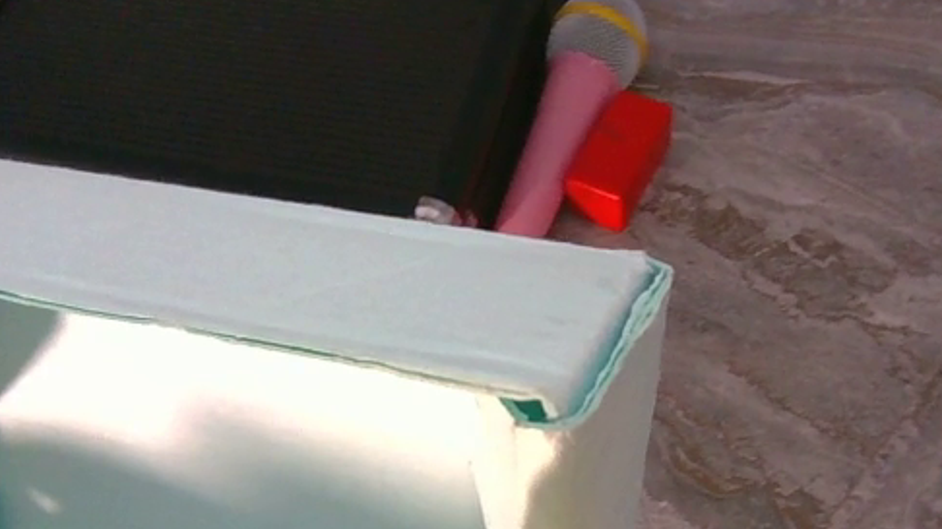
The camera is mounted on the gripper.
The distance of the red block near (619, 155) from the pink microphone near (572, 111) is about 1.3 inches.
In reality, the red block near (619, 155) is 1.5 inches wide.
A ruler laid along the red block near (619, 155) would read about 2.6 inches.
